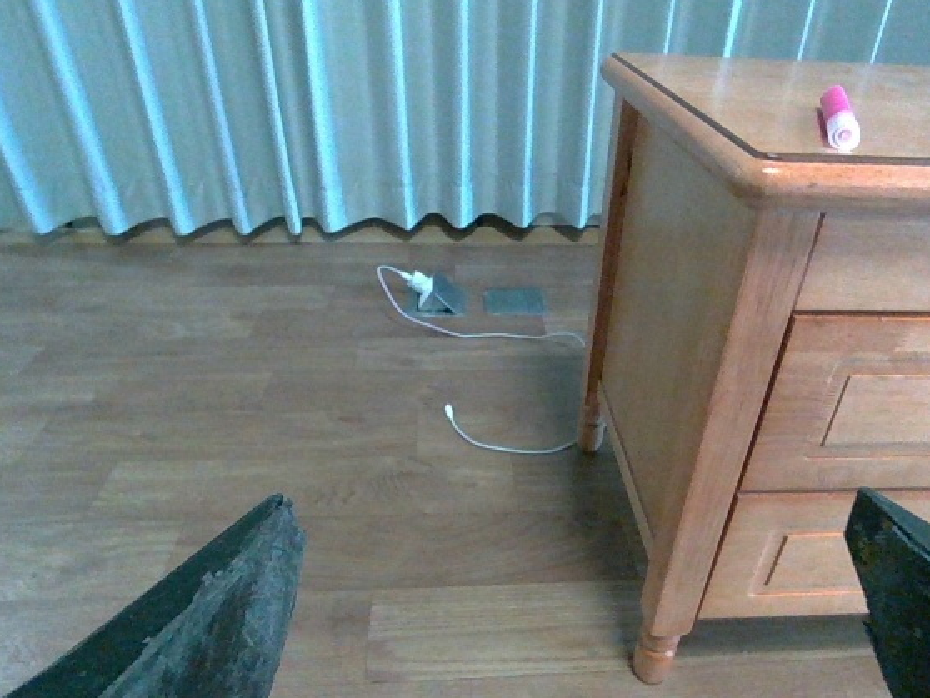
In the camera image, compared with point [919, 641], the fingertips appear higher.
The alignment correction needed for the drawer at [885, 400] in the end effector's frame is 25.3 cm to the right and 16.1 cm down.
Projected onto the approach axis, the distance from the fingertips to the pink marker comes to 31.6 cm.
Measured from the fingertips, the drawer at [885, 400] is 42.9 cm away.
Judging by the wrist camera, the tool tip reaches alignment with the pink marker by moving up.
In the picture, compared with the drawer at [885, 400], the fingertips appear lower.
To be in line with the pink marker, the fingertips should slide 18.1 cm to the right.
